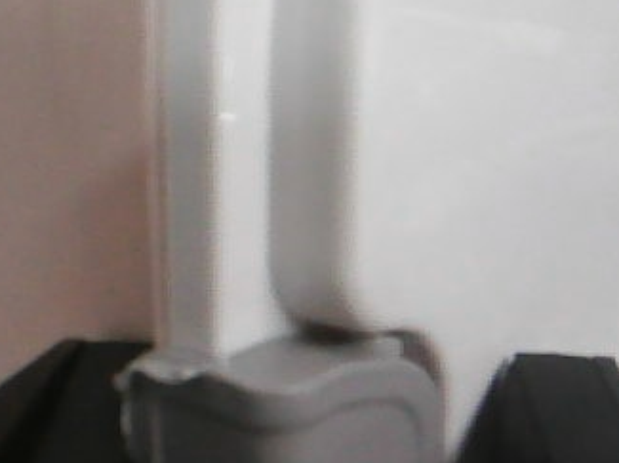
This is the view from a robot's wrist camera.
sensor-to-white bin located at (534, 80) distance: 0.114 m
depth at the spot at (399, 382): 0.097 m
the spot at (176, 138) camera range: 0.091 m
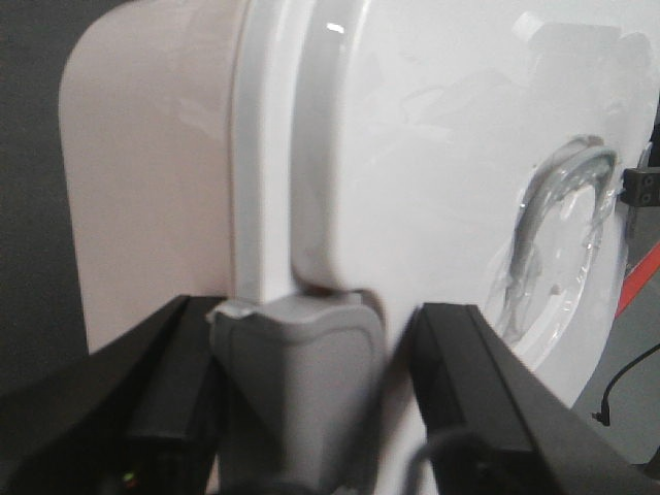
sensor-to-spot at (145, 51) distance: 0.100 m
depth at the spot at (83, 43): 0.118 m
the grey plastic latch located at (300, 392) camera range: 0.085 m
